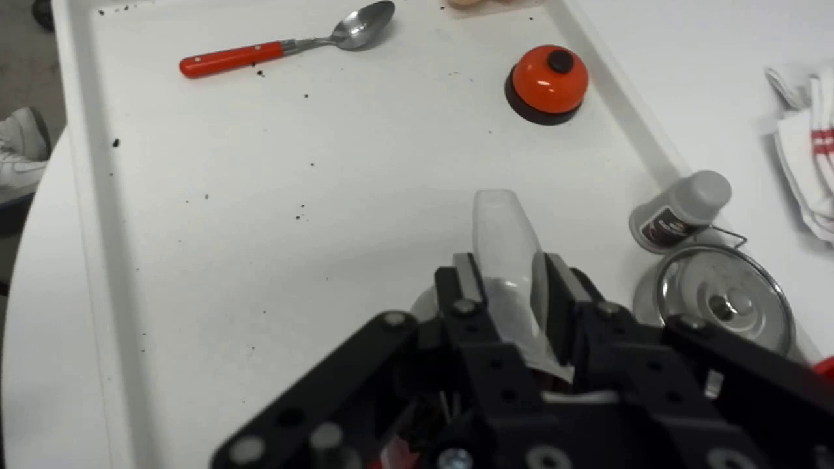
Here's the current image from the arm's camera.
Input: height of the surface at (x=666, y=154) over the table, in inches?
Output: The surface at (x=666, y=154) is 0.6 inches above the table.
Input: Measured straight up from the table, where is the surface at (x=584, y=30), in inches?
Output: Relative to the table, the height of the surface at (x=584, y=30) is 0.7 inches.
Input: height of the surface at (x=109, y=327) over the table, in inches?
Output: Measured up from the table, the surface at (x=109, y=327) is at 0.6 inches.
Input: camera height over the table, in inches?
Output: The lens's height over the table is 13.7 inches.
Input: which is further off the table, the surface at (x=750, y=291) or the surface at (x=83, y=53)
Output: Of the surface at (x=750, y=291) and the surface at (x=83, y=53), the surface at (x=750, y=291) is higher.
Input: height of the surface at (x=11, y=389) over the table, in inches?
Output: The surface at (x=11, y=389) is 0.0 inches above the table.
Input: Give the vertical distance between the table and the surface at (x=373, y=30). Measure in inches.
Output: The surface at (x=373, y=30) is 0.9 inches above the table.
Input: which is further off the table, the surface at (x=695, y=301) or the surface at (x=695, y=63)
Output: The one that's higher is the surface at (x=695, y=301).
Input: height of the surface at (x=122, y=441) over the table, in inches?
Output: The surface at (x=122, y=441) is 0.8 inches above the table.
